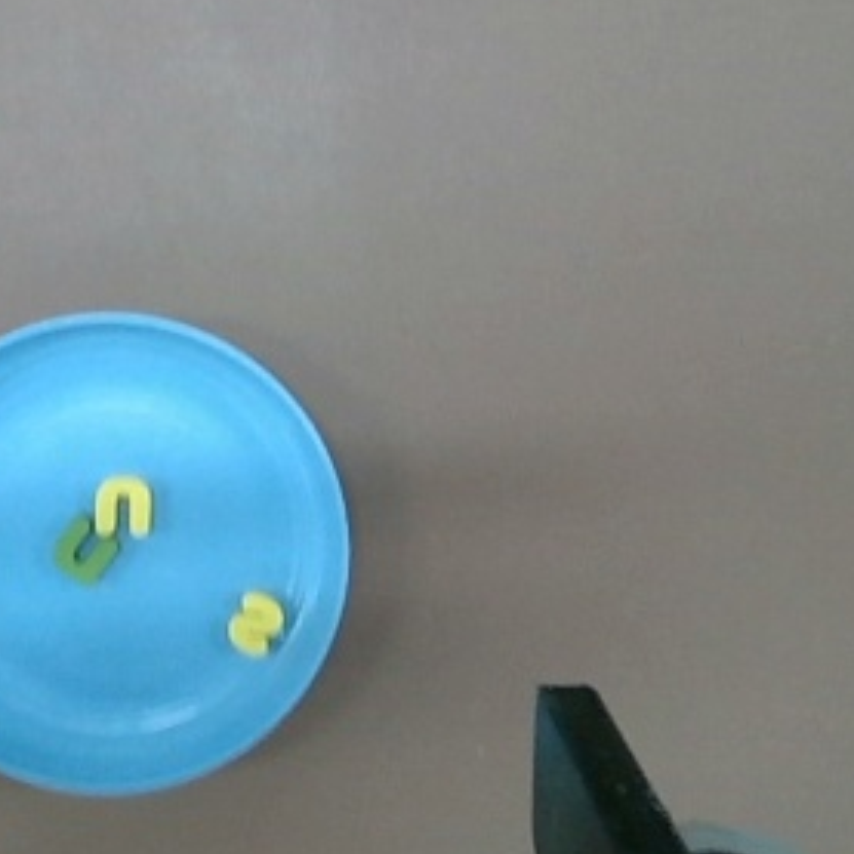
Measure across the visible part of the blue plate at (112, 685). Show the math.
Physical size ≈ 19.8 cm
Edge pixels: (106, 316), (106, 793)
Size in pixels = 793 - 316 = 477 px
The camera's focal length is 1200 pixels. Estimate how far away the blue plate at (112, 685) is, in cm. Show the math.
Distance = focal length × physical size / size in pixels = 1200 × 19.8 / 477 = 49.8 cm
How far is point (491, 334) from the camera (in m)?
0.521
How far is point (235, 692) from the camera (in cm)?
50.5
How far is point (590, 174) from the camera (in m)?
0.522
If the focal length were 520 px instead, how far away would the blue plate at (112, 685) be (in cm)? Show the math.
Distance = focal length × physical size / size in pixels = 520 × 19.8 / 477 = 21.6 cm
